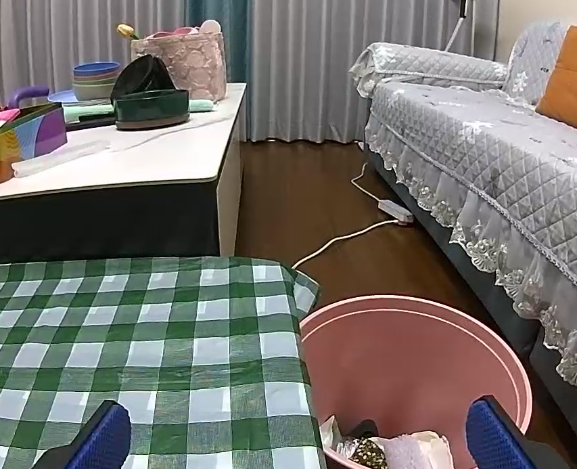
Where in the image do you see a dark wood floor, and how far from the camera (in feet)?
(297, 185), 5 ft
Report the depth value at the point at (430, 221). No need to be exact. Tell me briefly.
It's about 4 ft away.
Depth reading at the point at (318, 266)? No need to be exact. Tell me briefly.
It's roughly 4 ft from the lens.
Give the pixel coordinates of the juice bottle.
This photo doesn't show any juice bottle.
